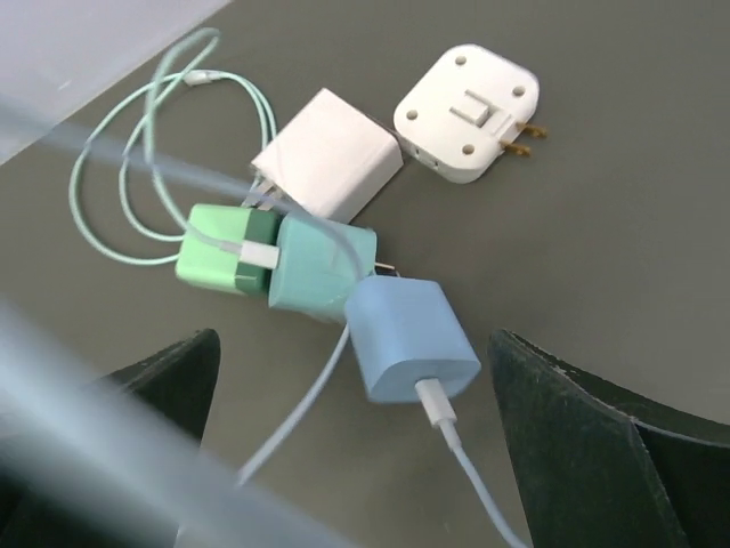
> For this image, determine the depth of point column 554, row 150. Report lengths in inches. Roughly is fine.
9 in
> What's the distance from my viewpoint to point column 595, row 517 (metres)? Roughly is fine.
0.08 m
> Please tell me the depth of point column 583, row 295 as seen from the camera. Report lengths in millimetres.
202 mm
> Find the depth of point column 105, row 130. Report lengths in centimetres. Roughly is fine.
29 cm
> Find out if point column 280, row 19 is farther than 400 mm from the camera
nope
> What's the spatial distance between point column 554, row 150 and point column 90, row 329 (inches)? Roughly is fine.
11 in
